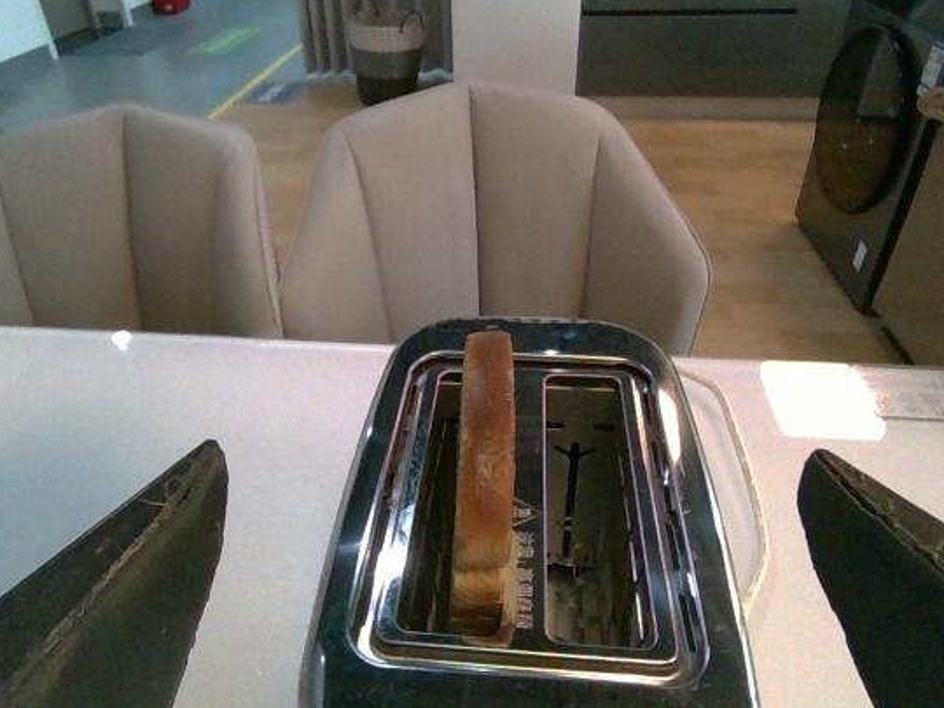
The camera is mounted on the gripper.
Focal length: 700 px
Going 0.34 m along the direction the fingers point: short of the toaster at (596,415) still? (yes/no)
no
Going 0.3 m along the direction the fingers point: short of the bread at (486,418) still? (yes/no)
no
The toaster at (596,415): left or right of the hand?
right
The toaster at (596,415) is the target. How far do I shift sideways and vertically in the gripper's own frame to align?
right by 0.066 m, down by 0.159 m
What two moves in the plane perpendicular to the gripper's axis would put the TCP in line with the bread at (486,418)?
right by 0.004 m, down by 0.092 m
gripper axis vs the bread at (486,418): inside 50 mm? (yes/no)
no
